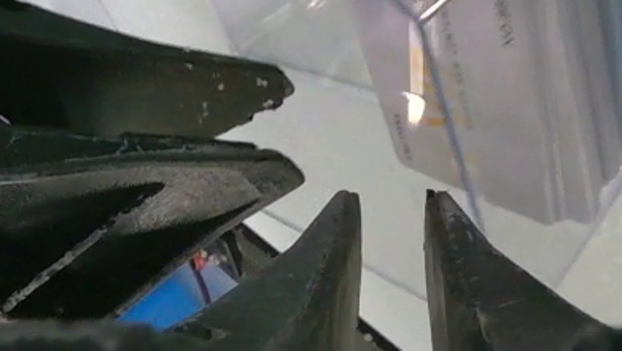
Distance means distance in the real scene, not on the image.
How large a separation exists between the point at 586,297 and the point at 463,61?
125 mm

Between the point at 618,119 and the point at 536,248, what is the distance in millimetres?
83

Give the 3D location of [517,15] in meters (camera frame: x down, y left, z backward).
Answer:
(-0.035, -0.045, -0.142)

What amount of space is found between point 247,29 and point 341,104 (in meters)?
0.054

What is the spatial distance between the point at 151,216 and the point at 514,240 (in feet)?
0.431

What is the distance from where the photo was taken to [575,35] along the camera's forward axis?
0.147 m

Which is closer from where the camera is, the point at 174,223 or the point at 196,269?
the point at 174,223

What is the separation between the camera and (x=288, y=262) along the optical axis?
10.1 centimetres

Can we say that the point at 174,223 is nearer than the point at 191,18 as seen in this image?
Yes

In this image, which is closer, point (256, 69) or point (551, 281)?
point (256, 69)

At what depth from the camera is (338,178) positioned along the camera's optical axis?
329mm

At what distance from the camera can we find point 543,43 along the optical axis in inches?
5.72

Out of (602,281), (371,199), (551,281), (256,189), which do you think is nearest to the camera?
(256,189)

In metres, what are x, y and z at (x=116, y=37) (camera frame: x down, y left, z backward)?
(-0.040, 0.055, -0.201)

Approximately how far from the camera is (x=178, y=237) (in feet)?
0.627

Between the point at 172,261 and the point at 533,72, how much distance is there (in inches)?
4.23

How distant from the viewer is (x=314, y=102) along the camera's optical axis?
0.294m

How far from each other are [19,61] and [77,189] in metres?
0.047

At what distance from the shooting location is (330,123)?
29.4 centimetres

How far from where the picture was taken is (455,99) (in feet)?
0.560

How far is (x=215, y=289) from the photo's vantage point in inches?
25.99

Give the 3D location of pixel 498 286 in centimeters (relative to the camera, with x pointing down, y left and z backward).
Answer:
(1.5, -2.5, -9.0)

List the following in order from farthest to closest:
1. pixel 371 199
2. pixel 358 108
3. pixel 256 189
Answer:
1. pixel 371 199
2. pixel 358 108
3. pixel 256 189
